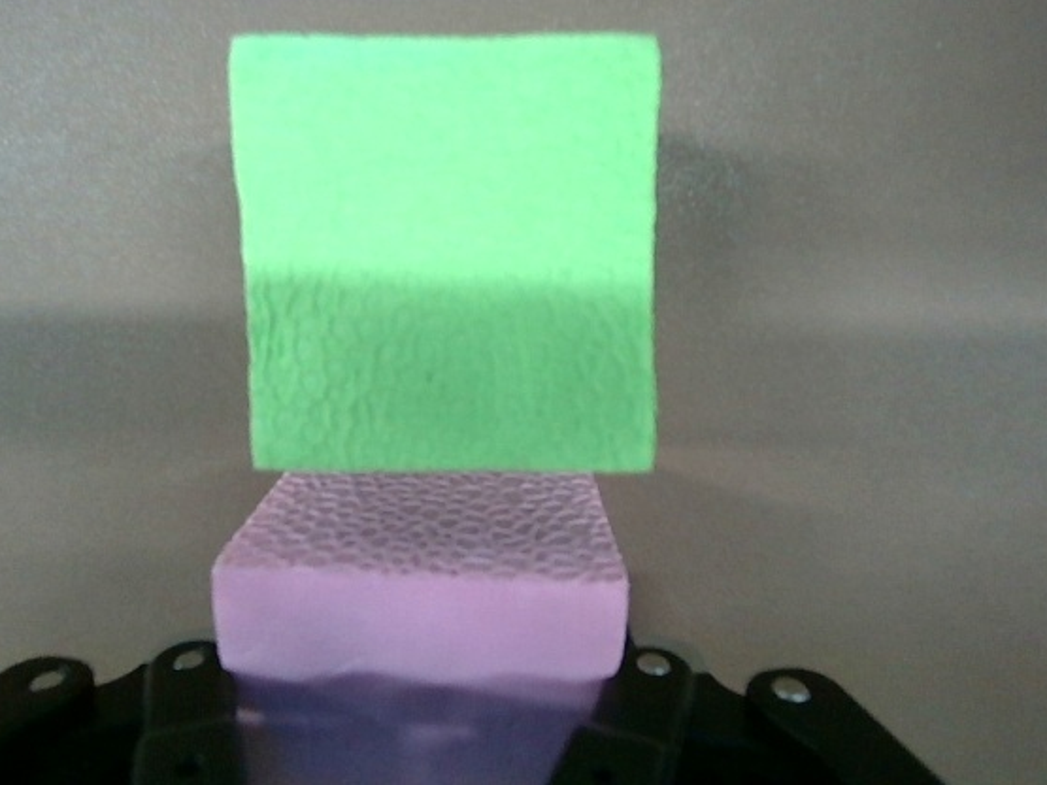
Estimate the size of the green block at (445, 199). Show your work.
Actual span ≈ 5.5 cm
Endpoints: (445, 38), (445, 468)
Apparent span = 468 − 38 = 430 px
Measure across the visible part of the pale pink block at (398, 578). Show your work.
Actual span ≈ 5.9 cm
Endpoints: (214, 578), (627, 578)
Apparent span = 627 − 214 = 413 px
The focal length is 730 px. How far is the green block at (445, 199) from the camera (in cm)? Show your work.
Depth = focal length × actual span / apparent span = 730 × 5.5 / 430 = 9.3 cm
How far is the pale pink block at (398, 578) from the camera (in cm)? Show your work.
Depth = focal length × actual span / apparent span = 730 × 5.9 / 413 = 10.4 cm
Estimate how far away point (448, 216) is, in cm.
9.2
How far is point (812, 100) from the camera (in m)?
0.151
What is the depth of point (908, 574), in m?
0.164
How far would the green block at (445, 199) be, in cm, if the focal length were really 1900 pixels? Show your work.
Depth = focal length × actual span / apparent span = 1900 × 5.5 / 430 = 24.3 cm
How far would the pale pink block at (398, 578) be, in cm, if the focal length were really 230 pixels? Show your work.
Depth = focal length × actual span / apparent span = 230 × 5.9 / 413 = 3.3 cm
